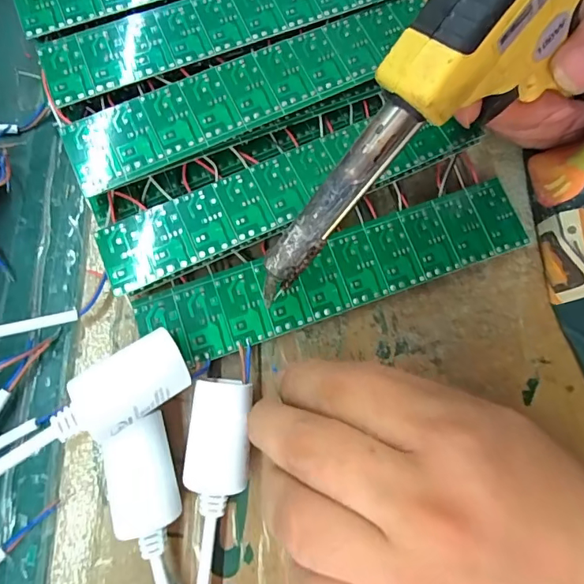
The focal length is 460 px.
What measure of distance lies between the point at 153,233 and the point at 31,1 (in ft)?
0.45

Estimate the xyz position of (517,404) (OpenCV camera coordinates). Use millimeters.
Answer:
(111, 52, 250)

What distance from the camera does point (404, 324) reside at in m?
0.25

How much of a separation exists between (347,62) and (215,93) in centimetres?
7.1

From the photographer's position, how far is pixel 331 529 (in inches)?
6.22

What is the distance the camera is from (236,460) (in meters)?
0.21

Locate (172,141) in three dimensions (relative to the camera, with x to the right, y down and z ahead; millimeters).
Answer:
(-57, -72, 208)

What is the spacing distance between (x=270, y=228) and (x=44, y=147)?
0.14 metres

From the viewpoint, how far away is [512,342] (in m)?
0.26

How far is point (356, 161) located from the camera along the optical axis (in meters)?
0.17

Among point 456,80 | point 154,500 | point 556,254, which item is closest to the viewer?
point 456,80

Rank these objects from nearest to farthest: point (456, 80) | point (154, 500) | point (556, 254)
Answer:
point (456, 80)
point (154, 500)
point (556, 254)

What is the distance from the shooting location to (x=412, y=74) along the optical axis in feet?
0.50

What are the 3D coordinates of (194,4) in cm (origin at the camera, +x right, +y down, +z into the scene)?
(-5.1, -15.1, 21.6)

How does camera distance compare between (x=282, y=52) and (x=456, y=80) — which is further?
(x=282, y=52)

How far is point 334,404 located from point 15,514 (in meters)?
0.16

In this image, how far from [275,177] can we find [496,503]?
0.509 ft

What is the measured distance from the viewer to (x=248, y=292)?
23.2 cm

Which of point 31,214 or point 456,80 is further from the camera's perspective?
point 31,214

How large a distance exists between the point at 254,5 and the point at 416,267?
161 mm

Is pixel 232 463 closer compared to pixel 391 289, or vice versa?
pixel 232 463

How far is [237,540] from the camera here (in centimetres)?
23.1

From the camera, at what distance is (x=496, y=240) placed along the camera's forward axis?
249mm
